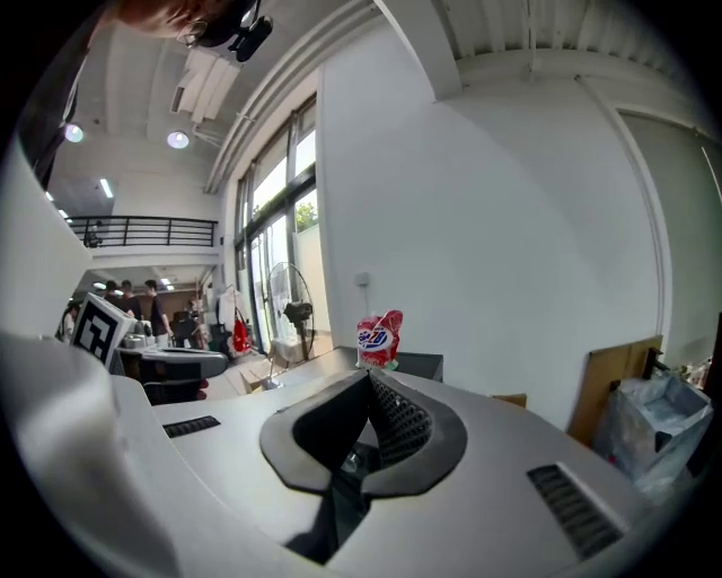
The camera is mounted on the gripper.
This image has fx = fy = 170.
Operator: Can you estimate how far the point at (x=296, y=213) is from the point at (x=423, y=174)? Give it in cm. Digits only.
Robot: 189.5
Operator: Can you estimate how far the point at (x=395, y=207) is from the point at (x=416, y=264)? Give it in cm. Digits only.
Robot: 39.3
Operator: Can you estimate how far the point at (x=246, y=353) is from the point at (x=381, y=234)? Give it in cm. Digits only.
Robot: 356.5
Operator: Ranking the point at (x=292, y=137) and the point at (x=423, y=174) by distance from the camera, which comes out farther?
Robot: point at (x=292, y=137)
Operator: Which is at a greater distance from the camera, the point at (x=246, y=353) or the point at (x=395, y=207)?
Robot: point at (x=246, y=353)
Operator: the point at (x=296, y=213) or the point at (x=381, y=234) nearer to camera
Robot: point at (x=381, y=234)
